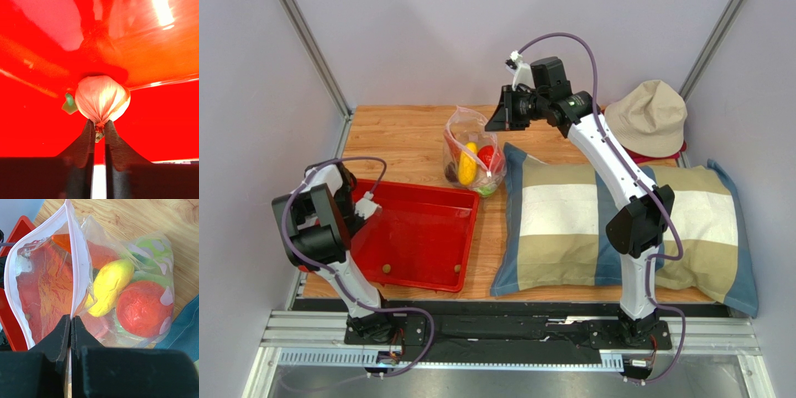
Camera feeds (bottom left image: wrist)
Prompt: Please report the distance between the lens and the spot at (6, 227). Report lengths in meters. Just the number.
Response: 0.596

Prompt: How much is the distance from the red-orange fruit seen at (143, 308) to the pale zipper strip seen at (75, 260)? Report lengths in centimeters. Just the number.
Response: 12.4

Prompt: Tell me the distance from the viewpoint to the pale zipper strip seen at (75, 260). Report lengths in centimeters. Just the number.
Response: 13.7

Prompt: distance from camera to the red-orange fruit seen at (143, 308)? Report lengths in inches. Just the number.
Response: 9.1

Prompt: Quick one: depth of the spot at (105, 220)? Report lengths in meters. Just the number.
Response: 0.463

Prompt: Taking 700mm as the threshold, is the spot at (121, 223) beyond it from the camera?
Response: Nope

